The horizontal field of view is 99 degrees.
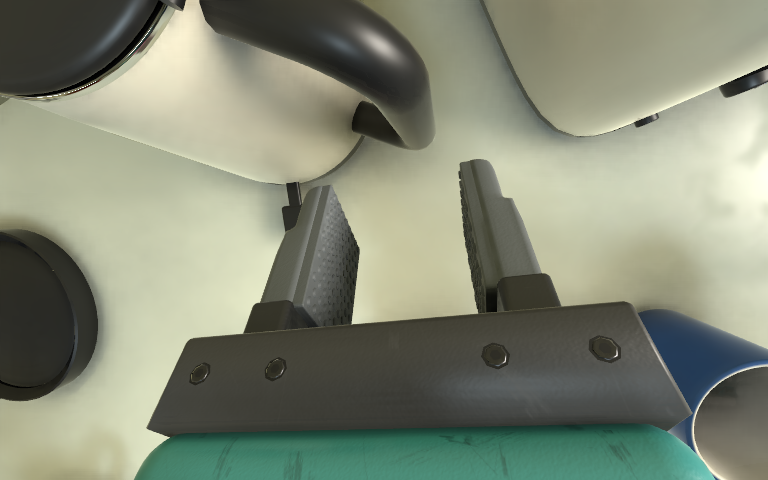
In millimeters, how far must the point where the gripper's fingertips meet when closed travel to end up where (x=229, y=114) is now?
90

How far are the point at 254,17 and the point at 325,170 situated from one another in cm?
17.3

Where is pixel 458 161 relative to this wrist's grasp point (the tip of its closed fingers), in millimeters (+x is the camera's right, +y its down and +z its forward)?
(55, -55, 148)

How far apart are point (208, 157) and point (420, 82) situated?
129 mm

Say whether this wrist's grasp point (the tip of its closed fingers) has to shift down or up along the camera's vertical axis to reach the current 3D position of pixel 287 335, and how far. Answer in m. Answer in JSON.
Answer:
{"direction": "down", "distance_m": 0.032}

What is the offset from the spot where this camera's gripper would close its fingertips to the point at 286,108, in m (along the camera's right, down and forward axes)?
(-0.058, -0.057, 0.040)

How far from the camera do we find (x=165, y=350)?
1.120 ft

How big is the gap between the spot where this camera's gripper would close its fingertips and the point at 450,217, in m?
0.162

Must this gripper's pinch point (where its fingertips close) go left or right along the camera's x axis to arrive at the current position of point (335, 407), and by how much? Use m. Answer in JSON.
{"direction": "left", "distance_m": 0.016}

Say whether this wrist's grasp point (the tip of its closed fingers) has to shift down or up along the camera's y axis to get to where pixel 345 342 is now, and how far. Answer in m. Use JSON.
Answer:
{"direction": "down", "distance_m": 0.032}

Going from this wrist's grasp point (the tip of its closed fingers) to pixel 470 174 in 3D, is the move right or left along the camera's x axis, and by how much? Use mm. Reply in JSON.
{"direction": "right", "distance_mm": 20}

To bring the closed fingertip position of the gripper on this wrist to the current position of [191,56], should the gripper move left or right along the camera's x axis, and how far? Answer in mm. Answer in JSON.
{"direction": "left", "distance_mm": 74}

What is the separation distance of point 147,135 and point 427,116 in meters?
0.124

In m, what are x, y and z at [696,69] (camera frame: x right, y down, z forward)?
(0.125, -0.068, 0.133)

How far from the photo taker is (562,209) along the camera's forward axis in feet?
0.890

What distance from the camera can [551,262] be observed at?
27.7 cm

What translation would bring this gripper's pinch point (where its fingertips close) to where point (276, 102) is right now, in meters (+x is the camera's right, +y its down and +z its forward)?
(-0.060, -0.056, 0.031)

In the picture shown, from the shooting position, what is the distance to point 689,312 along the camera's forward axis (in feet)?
0.875

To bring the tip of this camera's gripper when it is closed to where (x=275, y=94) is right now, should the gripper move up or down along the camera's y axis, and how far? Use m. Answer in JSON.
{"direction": "up", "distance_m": 0.058}

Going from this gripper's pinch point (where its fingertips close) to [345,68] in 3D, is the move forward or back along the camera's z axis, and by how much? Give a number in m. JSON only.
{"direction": "back", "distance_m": 0.026}
